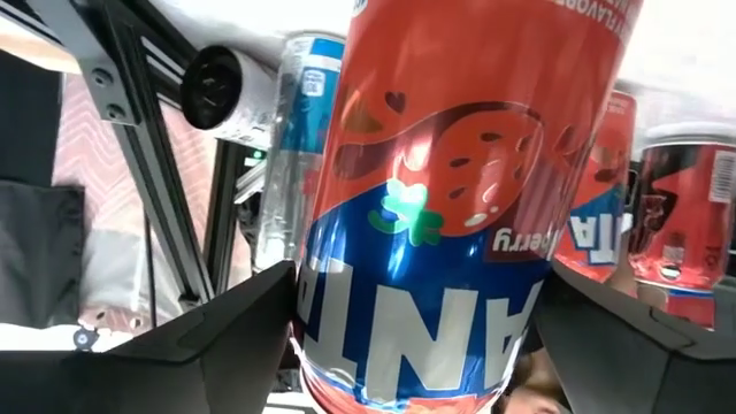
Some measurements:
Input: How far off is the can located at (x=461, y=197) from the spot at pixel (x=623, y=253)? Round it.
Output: approximately 0.33 metres
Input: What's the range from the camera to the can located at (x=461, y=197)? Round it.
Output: approximately 0.07 metres
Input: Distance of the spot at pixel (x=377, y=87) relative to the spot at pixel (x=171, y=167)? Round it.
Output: approximately 0.21 metres
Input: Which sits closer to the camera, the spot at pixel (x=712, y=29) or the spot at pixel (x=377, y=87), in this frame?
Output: the spot at pixel (x=377, y=87)
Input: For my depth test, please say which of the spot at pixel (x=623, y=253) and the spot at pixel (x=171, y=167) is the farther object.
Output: the spot at pixel (x=623, y=253)
